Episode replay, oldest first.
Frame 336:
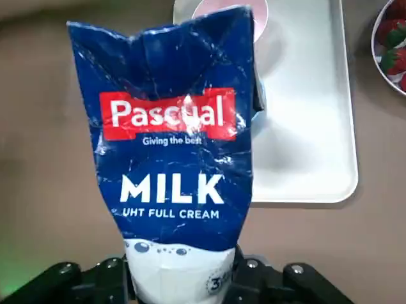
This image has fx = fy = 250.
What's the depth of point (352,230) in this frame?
31.1 cm.
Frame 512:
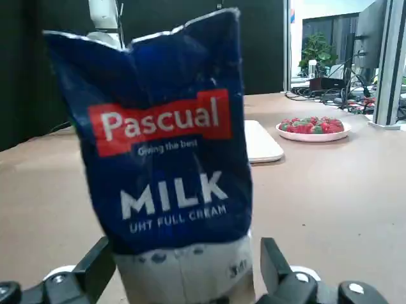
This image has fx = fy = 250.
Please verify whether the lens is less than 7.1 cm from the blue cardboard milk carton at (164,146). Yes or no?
No.
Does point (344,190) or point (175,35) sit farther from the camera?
Point (344,190).
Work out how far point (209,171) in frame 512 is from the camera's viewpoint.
10.3 cm.
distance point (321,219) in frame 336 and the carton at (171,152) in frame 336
29.6 cm.
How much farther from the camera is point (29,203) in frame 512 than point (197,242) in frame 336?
31.1 cm.
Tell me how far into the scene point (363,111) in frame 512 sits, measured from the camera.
87.1 cm.
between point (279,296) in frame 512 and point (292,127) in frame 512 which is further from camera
Point (292,127) in frame 512.
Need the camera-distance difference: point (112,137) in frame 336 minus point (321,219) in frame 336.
-22.6 cm.
